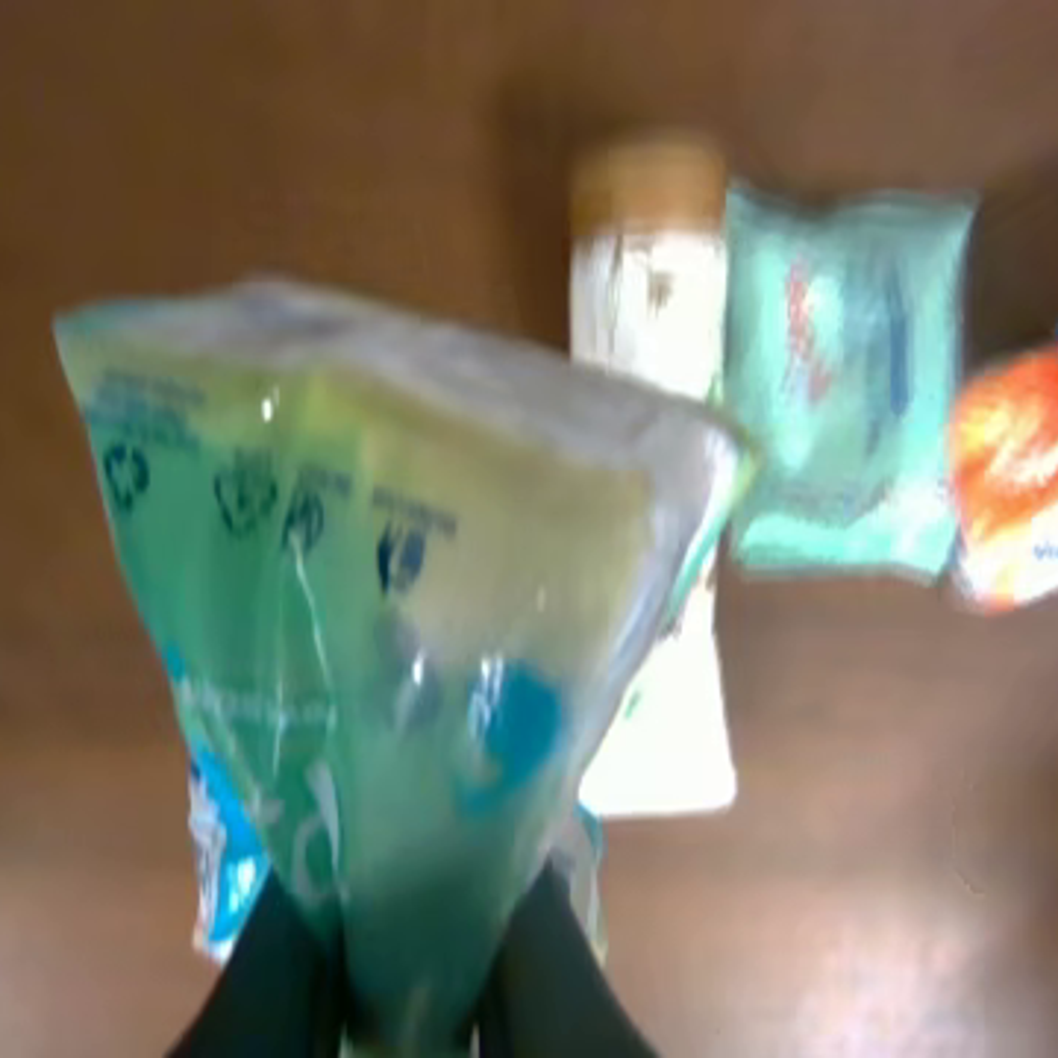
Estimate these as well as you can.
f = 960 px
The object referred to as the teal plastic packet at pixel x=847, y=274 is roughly 12.0 centimetres long.
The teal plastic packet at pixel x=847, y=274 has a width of 7.3 centimetres.
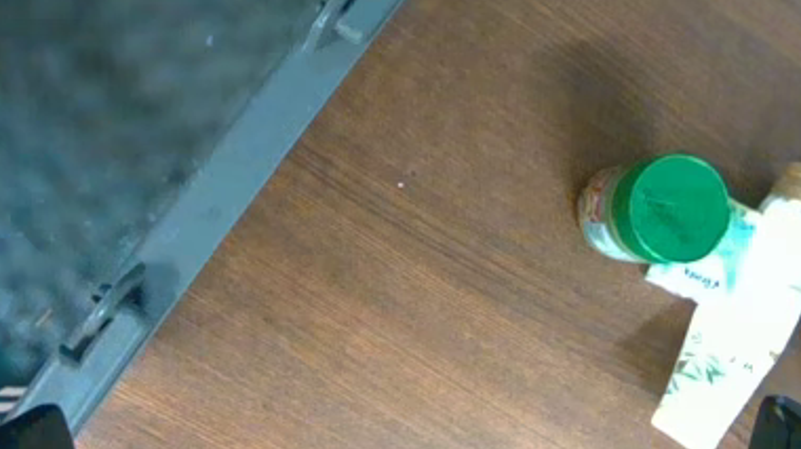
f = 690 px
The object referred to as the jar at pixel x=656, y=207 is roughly 9.5 centimetres long.
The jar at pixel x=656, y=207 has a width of 6.0 centimetres.
